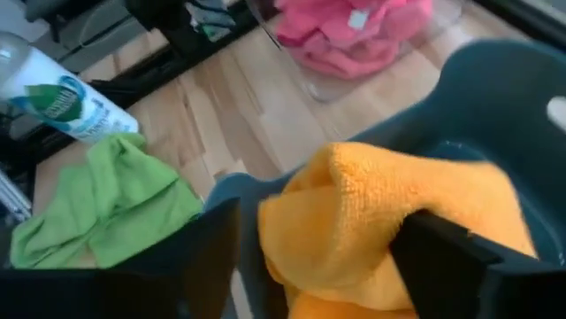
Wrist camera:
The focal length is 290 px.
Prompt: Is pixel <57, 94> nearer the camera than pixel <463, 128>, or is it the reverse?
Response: Pixel <463, 128>.

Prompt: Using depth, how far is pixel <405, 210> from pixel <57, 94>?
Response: About 42.5 cm.

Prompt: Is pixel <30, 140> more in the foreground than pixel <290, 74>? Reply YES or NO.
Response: NO.

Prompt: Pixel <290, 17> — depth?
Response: About 37.8 cm.

